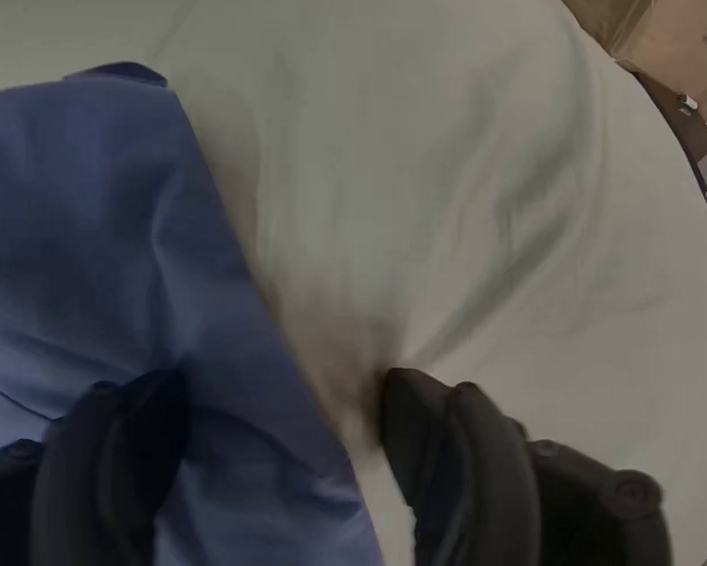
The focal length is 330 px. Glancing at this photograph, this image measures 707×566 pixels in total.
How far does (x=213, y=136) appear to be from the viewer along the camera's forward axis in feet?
0.366

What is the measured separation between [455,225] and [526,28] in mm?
207

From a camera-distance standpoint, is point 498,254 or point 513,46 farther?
point 513,46

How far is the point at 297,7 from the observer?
5.49 inches

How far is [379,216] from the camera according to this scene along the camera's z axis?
11.8 cm

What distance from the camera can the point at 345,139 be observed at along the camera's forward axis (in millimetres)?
122

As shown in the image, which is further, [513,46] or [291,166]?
[513,46]

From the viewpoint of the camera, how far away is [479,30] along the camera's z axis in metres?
0.166

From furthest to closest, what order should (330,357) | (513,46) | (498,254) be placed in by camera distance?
(513,46) > (498,254) > (330,357)

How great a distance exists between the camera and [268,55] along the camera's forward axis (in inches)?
4.97

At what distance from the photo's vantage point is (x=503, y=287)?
0.123m

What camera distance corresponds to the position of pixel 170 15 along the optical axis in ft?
0.404

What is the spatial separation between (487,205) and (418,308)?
0.179 feet

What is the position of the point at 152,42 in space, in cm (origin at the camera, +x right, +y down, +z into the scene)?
(-10.1, -12.7, 11.7)

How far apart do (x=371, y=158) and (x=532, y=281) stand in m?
0.084

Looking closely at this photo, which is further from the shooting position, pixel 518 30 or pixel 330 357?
pixel 518 30

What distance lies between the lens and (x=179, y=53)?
0.386 feet

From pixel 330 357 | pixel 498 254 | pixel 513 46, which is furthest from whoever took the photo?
pixel 513 46

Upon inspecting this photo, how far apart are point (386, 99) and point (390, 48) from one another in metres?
0.041

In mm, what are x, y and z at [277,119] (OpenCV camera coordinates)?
(-29, -66, 119)

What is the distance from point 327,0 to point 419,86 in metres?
0.085

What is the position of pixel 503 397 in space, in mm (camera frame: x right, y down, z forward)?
(58, 43, 114)

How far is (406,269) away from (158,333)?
93mm
